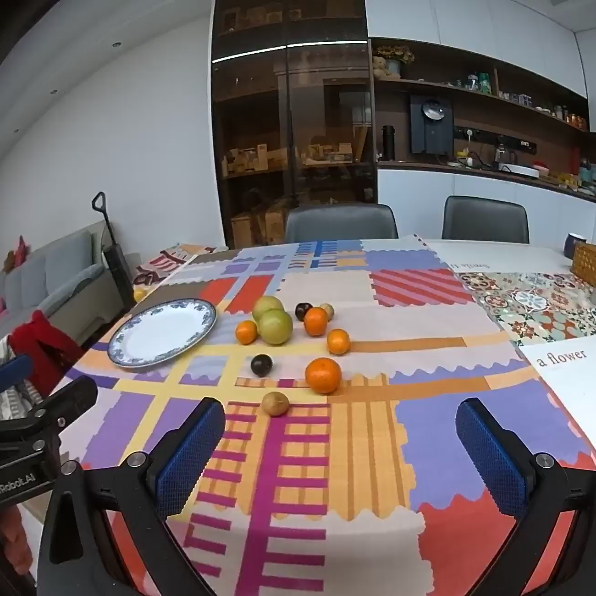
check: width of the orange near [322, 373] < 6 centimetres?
Yes

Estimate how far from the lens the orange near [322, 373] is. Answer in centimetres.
From where the picture was taken, the orange near [322, 373] is about 29.6 centimetres away.

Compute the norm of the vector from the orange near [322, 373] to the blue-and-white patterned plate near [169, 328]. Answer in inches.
In the real scene, the orange near [322, 373] and the blue-and-white patterned plate near [169, 328] are separated by 12.6 inches, point to point.

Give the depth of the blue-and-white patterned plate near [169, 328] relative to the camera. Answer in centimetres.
The distance from the camera to the blue-and-white patterned plate near [169, 328] is 43.6 centimetres.

